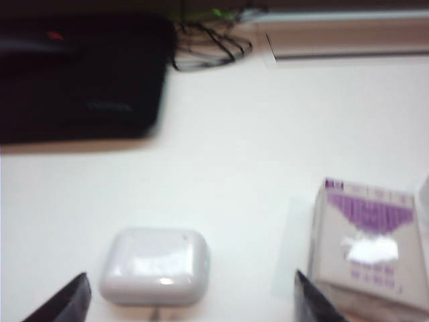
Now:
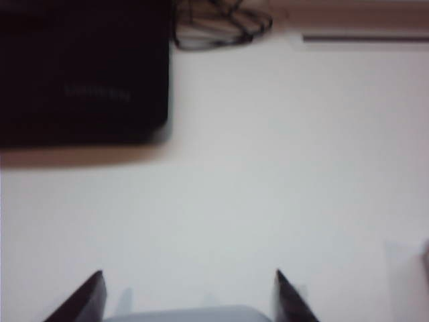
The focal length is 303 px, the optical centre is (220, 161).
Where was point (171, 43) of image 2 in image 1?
[169, 67]
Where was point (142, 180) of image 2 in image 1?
[138, 161]
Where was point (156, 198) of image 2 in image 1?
[145, 171]
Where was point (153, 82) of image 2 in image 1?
[149, 96]
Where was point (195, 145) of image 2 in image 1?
[176, 138]
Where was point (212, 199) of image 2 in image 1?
[182, 172]
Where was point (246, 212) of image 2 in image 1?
[203, 179]
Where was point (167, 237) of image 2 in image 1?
[149, 193]
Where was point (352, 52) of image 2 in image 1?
[313, 68]
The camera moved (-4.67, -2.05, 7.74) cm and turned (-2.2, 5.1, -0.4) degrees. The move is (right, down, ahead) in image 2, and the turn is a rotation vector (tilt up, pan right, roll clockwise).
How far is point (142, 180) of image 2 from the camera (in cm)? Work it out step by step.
Match in image 1: (138, 161)
Lens distortion: small
With the camera's turn undone = (138, 161) rotated by (2.2, -5.1, 0.4) degrees = (108, 148)
Disparity in x = 108 - 142 = -34 px
Pixels from centre = 108 - 220 = -112 px
Depth = (focal length · move right - pixels from centre · move ahead) / disparity = (303 · (-4.67) - (-112) · 7.74) / (-34) = (-1415.01 - (-866.88)) / (-34) = -548.13 / (-34) = 16.1 cm
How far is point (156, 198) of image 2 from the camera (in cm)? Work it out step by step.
Match in image 1: (145, 171)
Lens distortion: small
With the camera's turn undone = (145, 171) rotated by (2.2, -5.1, 0.4) degrees = (116, 159)
Disparity in x = 116 - 156 = -40 px
Pixels from centre = 116 - 220 = -104 px
Depth = (focal length · move right - pixels from centre · move ahead) / disparity = (303 · (-4.67) - (-104) · 7.74) / (-40) = (-1415.01 - (-804.96)) / (-40) = -610.05 / (-40) = 15.3 cm
